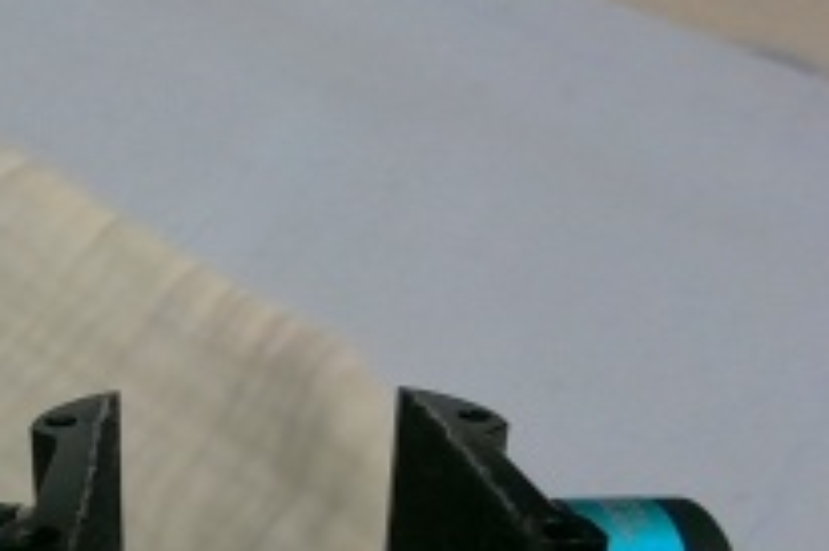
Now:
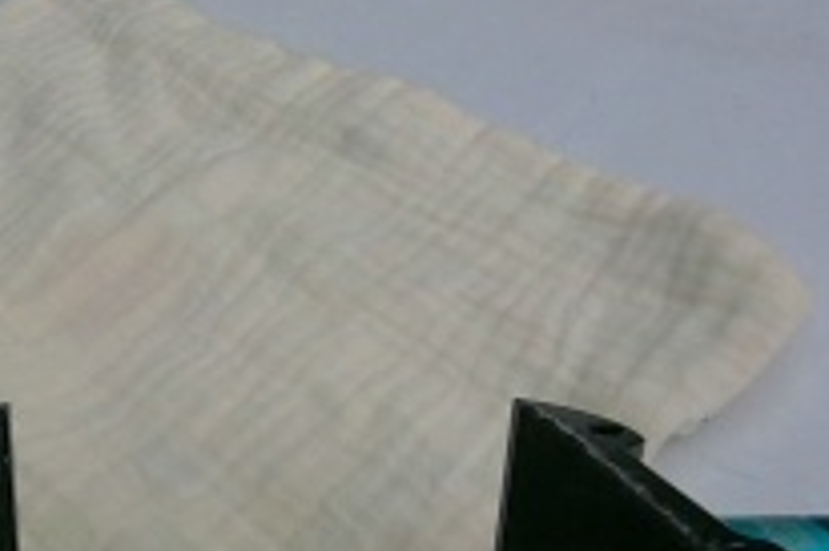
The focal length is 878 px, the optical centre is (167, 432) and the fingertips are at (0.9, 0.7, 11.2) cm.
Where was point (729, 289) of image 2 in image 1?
[333, 476]
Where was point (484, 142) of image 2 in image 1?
[108, 242]
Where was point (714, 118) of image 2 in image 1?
[357, 213]
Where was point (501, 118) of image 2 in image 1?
[130, 205]
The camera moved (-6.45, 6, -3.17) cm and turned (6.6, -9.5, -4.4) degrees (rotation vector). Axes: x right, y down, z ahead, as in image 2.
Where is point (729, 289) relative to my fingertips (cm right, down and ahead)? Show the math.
In image 1: (333, 476)
Lens distortion: small
Corrected for the turn = (333, 476) rotated by (-6.6, 9.5, 4.4) degrees = (485, 602)
Shift in y = 602 - 289 = 313 px
Pixels from centre = 602 - 432 = 170 px
Depth = (focal length * move down - pixels from centre * move ahead) / shift = (878 * 6 - 170 * (-3.17)) / 313 = (5268 - (-538.9)) / 313 = 5806.9 / 313 = 18.6 cm
Right of the camera = (x - centre x) * depth / focal length = (729 - 167) * 18.6 / 878 = 11.9 cm
Down from the camera = (y - centre y) * depth / focal length = (289 - 432) * 18.6 / 878 = -3.0 cm
From the fingertips = (right, down, depth) - fingertips = (11.9, -3.0, 18.6) - (0.9, 0.7, 11.2) = (11.0, -3.7, 7.4) cm
Between the fingers? no
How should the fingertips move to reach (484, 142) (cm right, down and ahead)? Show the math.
In image 1: (108, 242)
Lens distortion: small
Corrected for the turn = (108, 242) rotated by (-6.6, 9.5, 4.4) degrees = (264, 347)
Shift in x = 264 - 484 = -220 px
Pixels from centre = 264 - 167 = 97 px
Depth = (focal length * move right - pixels from centre * move ahead) / shift = (878 * (-6.45) - 97 * (-3.17)) / (-220) = (-5663.1 - (-307.49)) / (-220) = -5355.61 / (-220) = 24.3 cm
Right of the camera = (x - centre x) * depth / focal length = (484 - 167) * 24.3 / 878 = 8.8 cm
Down from the camera = (y - centre y) * depth / focal length = (142 - 432) * 24.3 / 878 = -8.0 cm
From the fingertips = (right, down, depth) - fingertips = (8.8, -8.0, 24.3) - (0.9, 0.7, 11.2) = (7.9, -8.7, 13.1) cm
Between the fingers? no
